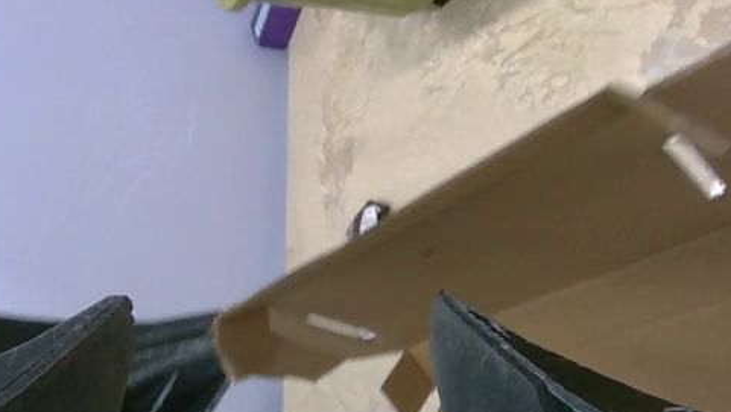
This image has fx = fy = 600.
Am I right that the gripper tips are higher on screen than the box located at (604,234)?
no

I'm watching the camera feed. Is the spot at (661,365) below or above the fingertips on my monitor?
below

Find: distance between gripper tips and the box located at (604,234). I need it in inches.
4.3

